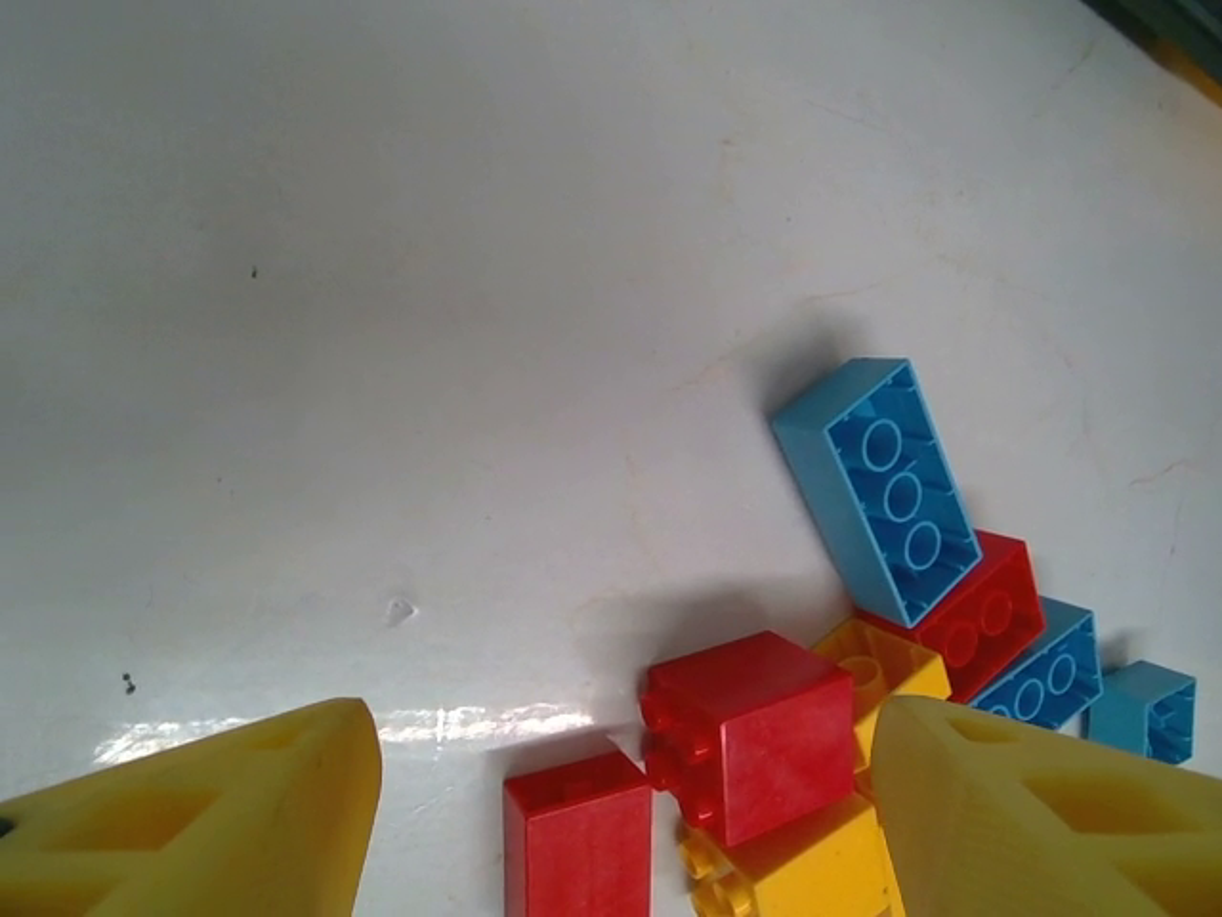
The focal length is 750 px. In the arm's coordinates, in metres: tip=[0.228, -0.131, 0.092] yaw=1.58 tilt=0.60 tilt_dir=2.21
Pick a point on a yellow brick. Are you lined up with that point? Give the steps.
Yellow brick: at (888, 667)
Spot straight below the gripper: (449, 587)
Error right in the image ≈ 0.111 m
Error up in the image ≈ -0.032 m
Image right, in the arm's axes = (cos(yaw), sin(yaw)) = (cos(1.58), sin(1.58)) = (-0.009, 1.000)
Image up, in the arm's axes = (-sin(yaw), cos(yaw)) = (-1.000, -0.009)
Move = error right * image right + error up * image up = 0.111 * (-0.009, 1.000) + (-0.032) * (-1.000, -0.009) = (0.031, 0.111) m
Goal = tip + move = (0.228, -0.131) + (0.031, 0.111) = (0.259, -0.020) m
Length of the move = sqrt(0.031^2 + 0.111^2) = 0.115 m
Lined up (within 0.02 m)? 0.115 >= 0.02, so no
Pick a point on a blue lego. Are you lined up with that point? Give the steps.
Blue lego: at (860, 438)
Spot straight below the gripper: (449, 587)
Error right in the image ≈ 0.094 m
Error up in the image ≈ 0.029 m
Image right, in the arm's axes = (cos(yaw), sin(yaw)) = (cos(1.58), sin(1.58)) = (-0.009, 1.000)
Image up, in the arm's axes = (-sin(yaw), cos(yaw)) = (-1.000, -0.009)
Move = error right * image right + error up * image up = 0.094 * (-0.009, 1.000) + 0.029 * (-1.000, -0.009) = (-0.030, 0.094) m
Goal = tip + move = (0.228, -0.131) + (-0.030, 0.094) = (0.198, -0.037) m
Length of the move = sqrt((-0.030)^2 + 0.094^2) = 0.099 m
Lined up (within 0.02 m)? 0.099 >= 0.02, so no
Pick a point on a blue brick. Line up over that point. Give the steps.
Blue brick: at (1142, 711)
Spot straight below the gripper: (449, 587)
Error right in the image ≈ 0.232 m
Error up in the image ≈ -0.072 m
Image right, in the arm's axes = (cos(yaw), sin(yaw)) = (cos(1.58), sin(1.58)) = (-0.009, 1.000)
Image up, in the arm's axes = (-sin(yaw), cos(yaw)) = (-1.000, -0.009)
Move = error right * image right + error up * image up = 0.232 * (-0.009, 1.000) + (-0.072) * (-1.000, -0.009) = (0.070, 0.233) m
Goal = tip + move = (0.228, -0.131) + (0.070, 0.233) = (0.298, 0.102) m
Length of the move = sqrt(0.070^2 + 0.233^2) = 0.243 m
Lined up to begin with (within 0.02 m)? 0.243 >= 0.02, so no
